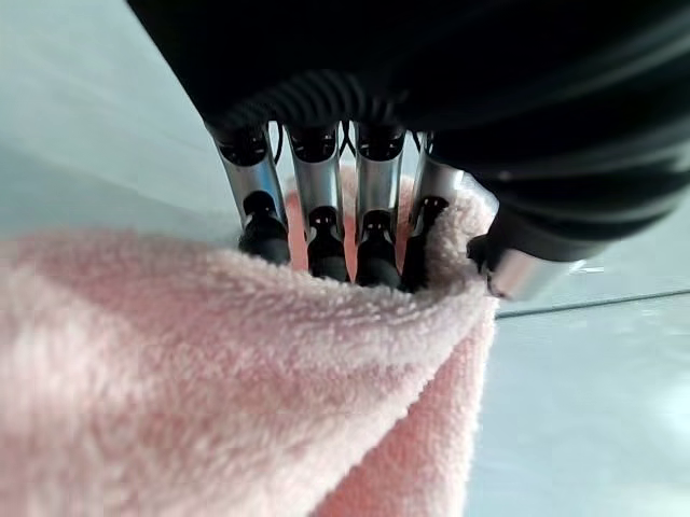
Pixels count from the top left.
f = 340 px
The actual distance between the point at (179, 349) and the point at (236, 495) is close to 0.04 m.
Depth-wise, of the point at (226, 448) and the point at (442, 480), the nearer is the point at (226, 448).
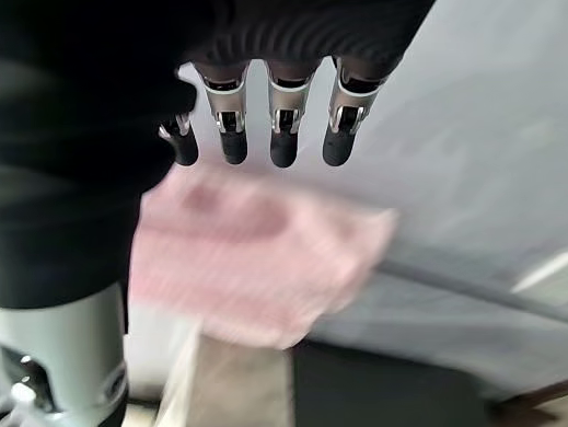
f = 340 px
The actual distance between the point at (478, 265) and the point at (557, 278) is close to 0.10 m.
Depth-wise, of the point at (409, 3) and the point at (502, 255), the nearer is the point at (409, 3).
